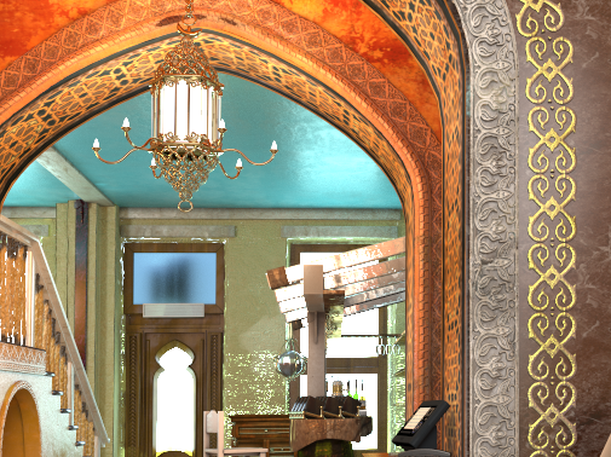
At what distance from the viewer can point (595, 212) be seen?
5072mm

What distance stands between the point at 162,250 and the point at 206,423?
6.36 metres

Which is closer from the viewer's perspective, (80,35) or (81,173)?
(80,35)

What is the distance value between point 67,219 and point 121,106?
527 cm

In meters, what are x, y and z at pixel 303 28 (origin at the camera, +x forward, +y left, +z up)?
(8.57, 0.03, 1.56)

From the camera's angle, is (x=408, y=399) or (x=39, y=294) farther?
(x=39, y=294)

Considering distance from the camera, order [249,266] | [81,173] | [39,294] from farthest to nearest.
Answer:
[249,266] > [81,173] > [39,294]

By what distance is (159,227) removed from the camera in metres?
16.3

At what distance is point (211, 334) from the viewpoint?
16135mm

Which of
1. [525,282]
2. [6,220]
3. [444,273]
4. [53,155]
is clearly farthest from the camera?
[53,155]

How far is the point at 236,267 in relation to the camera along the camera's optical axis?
16173mm

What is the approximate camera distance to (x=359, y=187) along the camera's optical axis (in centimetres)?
1474

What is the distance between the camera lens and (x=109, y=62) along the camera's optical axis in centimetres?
882

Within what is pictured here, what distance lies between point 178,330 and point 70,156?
393 cm

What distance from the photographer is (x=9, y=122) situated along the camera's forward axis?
875 cm

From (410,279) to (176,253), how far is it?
8198 millimetres

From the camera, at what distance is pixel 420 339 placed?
8.08 metres

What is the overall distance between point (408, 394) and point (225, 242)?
25.8ft

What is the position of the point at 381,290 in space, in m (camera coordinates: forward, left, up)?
(13.00, -0.96, -0.78)

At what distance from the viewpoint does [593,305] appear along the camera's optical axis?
196 inches

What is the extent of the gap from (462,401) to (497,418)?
0.25 m

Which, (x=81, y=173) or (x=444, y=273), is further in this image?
(x=81, y=173)

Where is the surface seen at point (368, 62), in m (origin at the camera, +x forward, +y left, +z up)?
(8.57, -0.49, 1.32)
